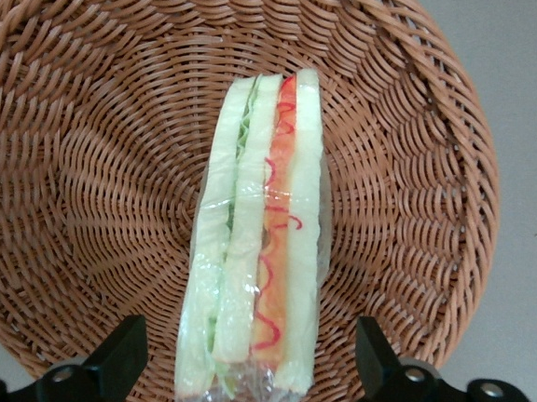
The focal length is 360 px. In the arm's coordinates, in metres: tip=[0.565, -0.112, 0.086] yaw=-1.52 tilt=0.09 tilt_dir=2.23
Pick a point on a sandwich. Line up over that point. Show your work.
Sandwich: at (256, 247)
Where the gripper would land: (254, 321)
Error right in the picture ≈ 0.005 m
Error up in the picture ≈ 0.041 m
Picture right, in the arm's axes = (cos(yaw), sin(yaw)) = (cos(-1.52), sin(-1.52)) = (0.051, -0.999)
Picture up, in the arm's axes = (-sin(yaw), cos(yaw)) = (0.999, 0.051)
Move = error right · picture right + error up · picture up = 0.005 · (0.051, -0.999) + 0.041 · (0.999, 0.051) = (0.041, -0.003) m
New position = tip + move = (0.565, -0.112) + (0.041, -0.003) = (0.606, -0.115) m
Length of the move = √(0.041² + (-0.003)²) = 0.041 m
Lined up already (within 0.02 m)? 0.041 ≥ 0.02, so no
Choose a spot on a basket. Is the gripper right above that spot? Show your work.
Basket: at (93, 164)
Where the gripper would land: (254, 321)
Error right in the picture ≈ -0.111 m
Error up in the picture ≈ 0.065 m
Picture right, in the arm's axes = (cos(yaw), sin(yaw)) = (cos(-1.52), sin(-1.52)) = (0.051, -0.999)
Picture up, in the arm's axes = (-sin(yaw), cos(yaw)) = (0.999, 0.051)
Move = error right · picture right + error up · picture up = -0.111 · (0.051, -0.999) + 0.065 · (0.999, 0.051) = (0.059, 0.114) m
New position = tip + move = (0.565, -0.112) + (0.059, 0.114) = (0.624, 0.002) m
Length of the move = √(0.059² + 0.114²) = 0.128 m
Lined up (within 0.02 m)? 0.128 ≥ 0.02, so no
